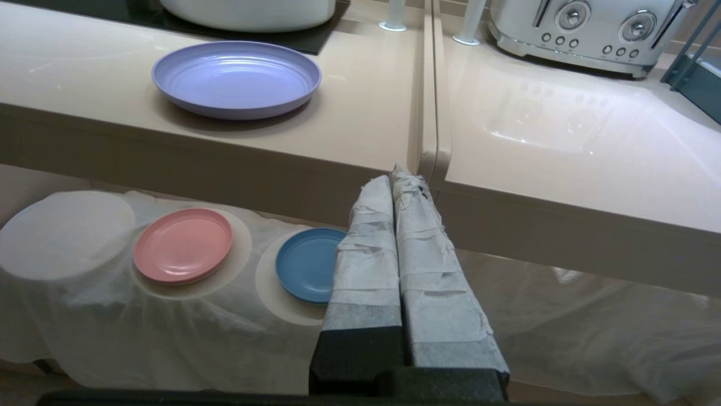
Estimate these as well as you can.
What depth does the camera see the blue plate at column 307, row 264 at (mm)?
787 mm
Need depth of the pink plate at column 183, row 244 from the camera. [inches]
30.9 in
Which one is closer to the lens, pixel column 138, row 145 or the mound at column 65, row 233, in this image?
pixel column 138, row 145
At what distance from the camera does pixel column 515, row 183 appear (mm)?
386 mm
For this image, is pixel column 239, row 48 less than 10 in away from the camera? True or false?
false
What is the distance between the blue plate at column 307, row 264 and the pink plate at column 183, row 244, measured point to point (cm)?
27.2 cm
